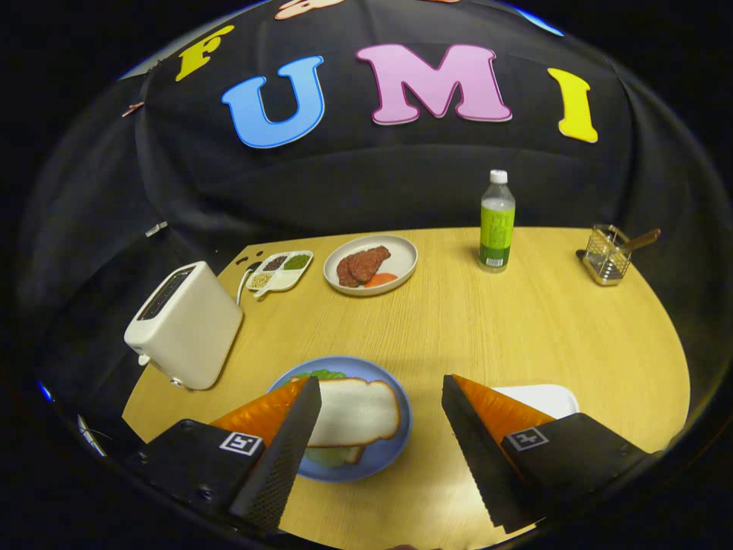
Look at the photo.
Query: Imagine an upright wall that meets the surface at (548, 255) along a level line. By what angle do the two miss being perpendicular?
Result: 0°
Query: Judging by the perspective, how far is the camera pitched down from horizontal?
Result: 36°
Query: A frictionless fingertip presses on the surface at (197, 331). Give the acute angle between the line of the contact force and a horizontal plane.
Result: 0°
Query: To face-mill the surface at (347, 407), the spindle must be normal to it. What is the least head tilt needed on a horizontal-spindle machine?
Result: 84°
